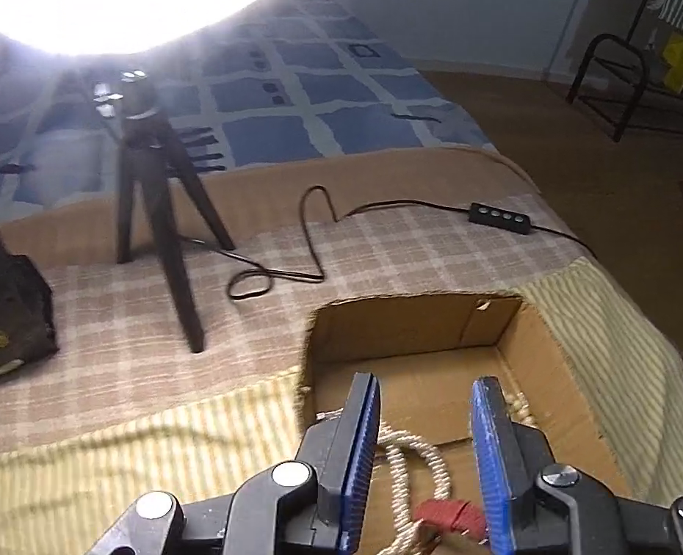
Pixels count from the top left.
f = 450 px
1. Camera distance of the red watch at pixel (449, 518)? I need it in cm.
21.1 centimeters
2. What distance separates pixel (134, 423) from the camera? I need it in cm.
28.1 centimeters
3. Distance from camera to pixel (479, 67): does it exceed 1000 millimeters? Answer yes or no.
yes
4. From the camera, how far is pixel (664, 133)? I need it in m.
1.711 meters
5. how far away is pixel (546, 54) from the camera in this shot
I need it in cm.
179.0 centimeters
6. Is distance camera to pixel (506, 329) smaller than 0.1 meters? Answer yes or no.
no
